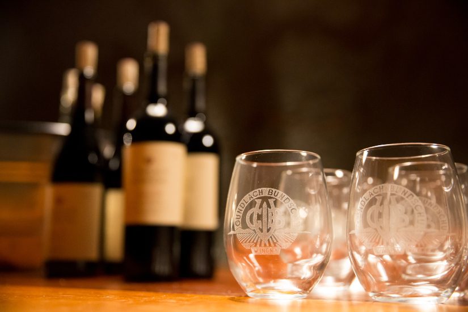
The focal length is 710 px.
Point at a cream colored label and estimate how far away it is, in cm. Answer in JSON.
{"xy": [154, 182], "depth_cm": 76.2}
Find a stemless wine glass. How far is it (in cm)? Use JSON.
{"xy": [277, 223], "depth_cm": 55.6}
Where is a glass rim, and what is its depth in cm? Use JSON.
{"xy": [403, 145], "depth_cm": 56.3}
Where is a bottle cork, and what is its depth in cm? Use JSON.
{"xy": [127, 75], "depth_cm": 101.5}
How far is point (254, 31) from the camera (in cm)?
111.4
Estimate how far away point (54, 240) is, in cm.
84.3
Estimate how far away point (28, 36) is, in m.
1.22
